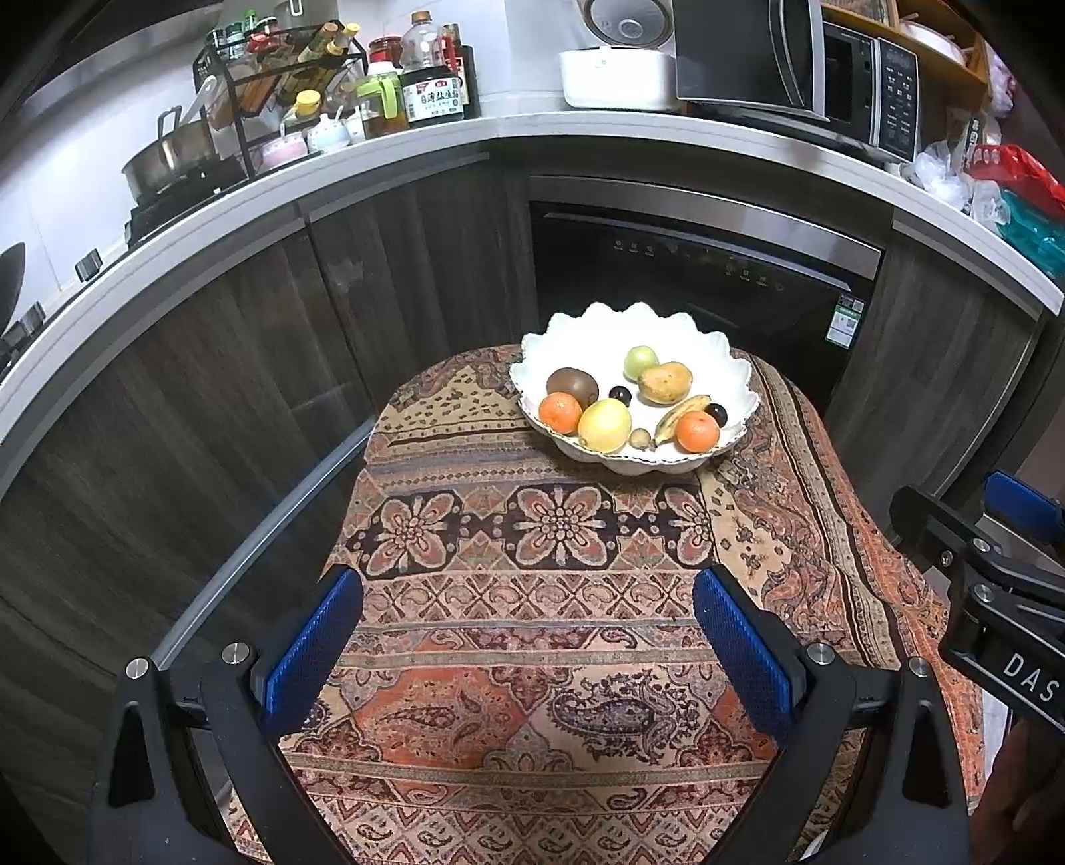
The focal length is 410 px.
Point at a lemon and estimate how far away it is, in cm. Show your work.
Position in the image: (604, 428)
Edge pixels: (597, 452), (613, 398)
Span in the image = √((613 - 597)² + (452 - 398)²) = 56 px
Actual span ≈ 5.8 cm
Distance = focal length · actual span / span in the image = 410 · 5.8 / 56 = 42.5 cm
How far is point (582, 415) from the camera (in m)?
0.43
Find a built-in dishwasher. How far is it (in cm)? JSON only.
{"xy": [785, 287], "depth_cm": 49.4}
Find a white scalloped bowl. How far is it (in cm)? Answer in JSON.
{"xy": [597, 341], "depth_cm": 53.6}
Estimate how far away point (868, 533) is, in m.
0.33
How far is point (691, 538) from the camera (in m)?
0.37
